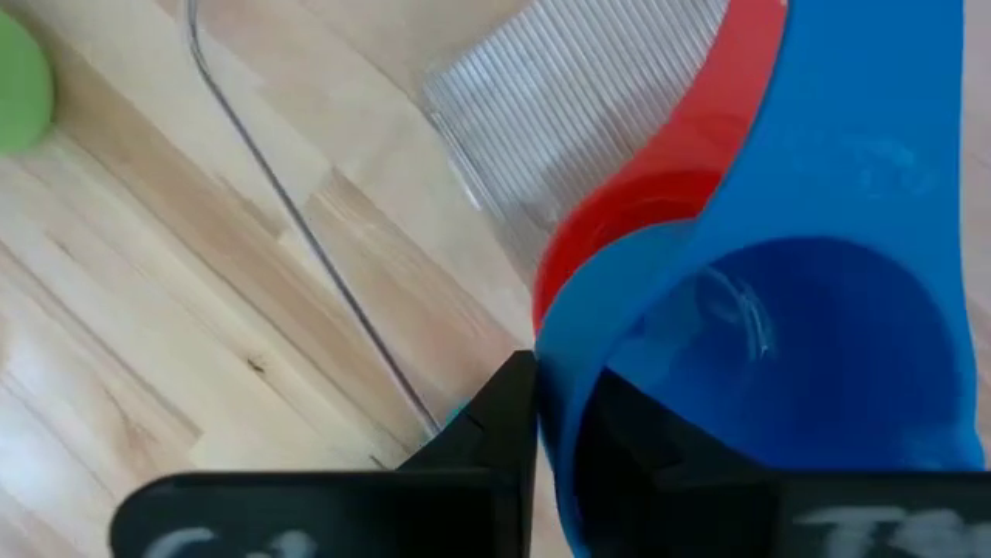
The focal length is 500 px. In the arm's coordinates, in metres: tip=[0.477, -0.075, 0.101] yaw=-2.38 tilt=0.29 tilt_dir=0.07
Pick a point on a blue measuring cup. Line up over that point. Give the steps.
Blue measuring cup: at (819, 357)
Where the gripper would land: (581, 292)
Gap right in the image ≈ 0.062 m
Gap up in the image ≈ -0.001 m
Image right, in the arm's axes = (cos(yaw), sin(yaw)) = (cos(-2.38), sin(-2.38)) = (-0.724, -0.690)
Image up, in the arm's axes = (-sin(yaw), cos(yaw)) = (0.690, -0.724)
Move = gap right · image right + gap up · image up = 0.062 · (-0.724, -0.690) + (-0.001) · (0.690, -0.724) = (-0.046, -0.042) m
New position = tip + move = (0.477, -0.075) + (-0.046, -0.042) = (0.431, -0.117) m
Distance to move = √((-0.046)² + (-0.042)²) = 0.062 m
Already lined up (within 0.02 m)? 0.062 ≥ 0.02, so no
